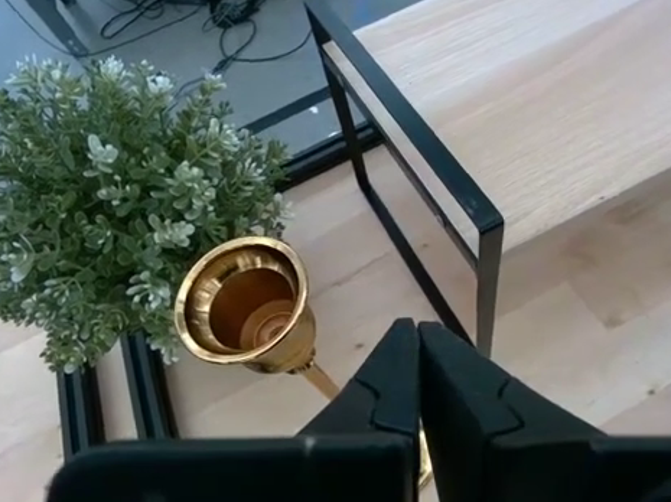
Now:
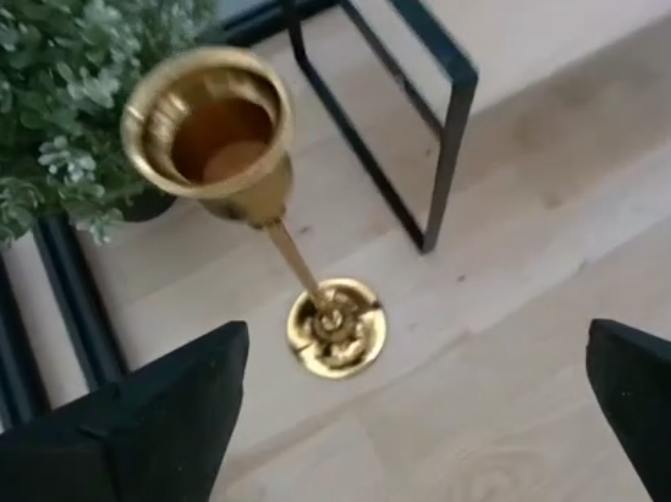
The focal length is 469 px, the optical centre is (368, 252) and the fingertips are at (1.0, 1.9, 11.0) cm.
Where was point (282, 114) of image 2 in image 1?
[298, 284]
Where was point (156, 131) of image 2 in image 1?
[198, 307]
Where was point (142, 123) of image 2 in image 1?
[184, 303]
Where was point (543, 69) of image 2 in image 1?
[578, 205]
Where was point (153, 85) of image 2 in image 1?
[195, 270]
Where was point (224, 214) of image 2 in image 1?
[255, 367]
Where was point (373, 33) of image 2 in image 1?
[414, 173]
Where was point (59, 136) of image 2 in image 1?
[145, 270]
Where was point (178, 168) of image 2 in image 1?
[215, 335]
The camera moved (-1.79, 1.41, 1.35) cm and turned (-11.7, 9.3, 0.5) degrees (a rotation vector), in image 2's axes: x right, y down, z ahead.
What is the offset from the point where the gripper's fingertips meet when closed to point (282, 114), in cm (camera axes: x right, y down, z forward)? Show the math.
Same point in image 1: (298, 284)
Lens distortion: small
Corrected for the turn = (298, 284) rotated by (11.7, -9.3, -0.5) degrees = (216, 188)
Shift in y = 188 - 114 = 74 px
Pixels from centre = 188 - 252 = -64 px
Depth = (focal length * move down - pixels from centre * move ahead) / shift = (469 * 1.41 - (-64) * 1.35) / 74 = (661.29 - (-86.4)) / 74 = 747.69 / 74 = 10.1 cm
Right of the camera = (x - centre x) * depth / focal length = (282 - 368) * 10.1 / 469 = -1.9 cm
Down from the camera = (y - centre y) * depth / focal length = (114 - 252) * 10.1 / 469 = -3.0 cm
From the fingertips = (right, down, depth) - fingertips = (-1.9, -3.0, 10.1) - (1.0, 1.9, 11.0) = (-2.9, -4.9, -0.9) cm
Would closing now pinch that exact spot? no
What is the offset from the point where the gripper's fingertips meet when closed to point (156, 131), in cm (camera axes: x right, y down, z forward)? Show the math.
Same point in image 1: (198, 307)
Lens distortion: small
Corrected for the turn = (198, 307) rotated by (11.7, -9.3, -0.5) degrees = (106, 213)
Shift in y = 213 - 131 = 82 px
Pixels from centre = 213 - 252 = -39 px
Depth = (focal length * move down - pixels from centre * move ahead) / shift = (469 * 1.41 - (-39) * 1.35) / 82 = (661.29 - (-52.65)) / 82 = 713.94 / 82 = 8.7 cm
Right of the camera = (x - centre x) * depth / focal length = (156 - 368) * 8.7 / 469 = -3.9 cm
Down from the camera = (y - centre y) * depth / focal length = (131 - 252) * 8.7 / 469 = -2.2 cm
From the fingertips = (right, down, depth) - fingertips = (-3.9, -2.2, 8.7) - (1.0, 1.9, 11.0) = (-4.9, -4.1, -2.3) cm
Would closing now pinch that exact spot? no
